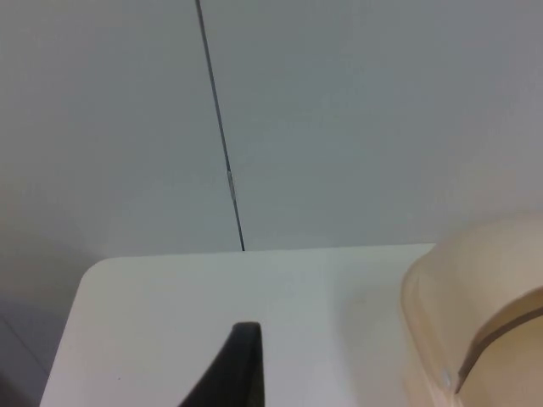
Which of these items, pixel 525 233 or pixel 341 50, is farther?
pixel 341 50

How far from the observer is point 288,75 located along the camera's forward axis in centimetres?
50.5

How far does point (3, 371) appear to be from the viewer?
0.936 m

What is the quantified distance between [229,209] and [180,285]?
0.403ft

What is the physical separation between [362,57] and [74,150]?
1.059ft

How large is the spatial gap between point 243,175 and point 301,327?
192mm

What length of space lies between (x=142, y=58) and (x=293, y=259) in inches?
12.84

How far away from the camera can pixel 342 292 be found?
0.649 meters

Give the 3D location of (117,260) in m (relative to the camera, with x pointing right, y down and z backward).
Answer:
(-0.214, 0.065, -0.712)

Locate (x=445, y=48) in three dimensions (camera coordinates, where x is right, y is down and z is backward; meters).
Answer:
(0.157, -0.152, -0.486)

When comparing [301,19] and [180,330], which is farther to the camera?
[180,330]

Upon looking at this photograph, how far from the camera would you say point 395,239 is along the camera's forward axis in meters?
0.685

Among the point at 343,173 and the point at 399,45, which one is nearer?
the point at 399,45

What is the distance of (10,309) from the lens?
79.7 cm

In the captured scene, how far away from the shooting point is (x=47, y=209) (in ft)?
2.106

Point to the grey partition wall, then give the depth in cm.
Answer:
(340,109), 53.4 cm

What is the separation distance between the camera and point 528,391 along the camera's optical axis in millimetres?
358

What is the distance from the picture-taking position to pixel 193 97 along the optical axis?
52.3cm
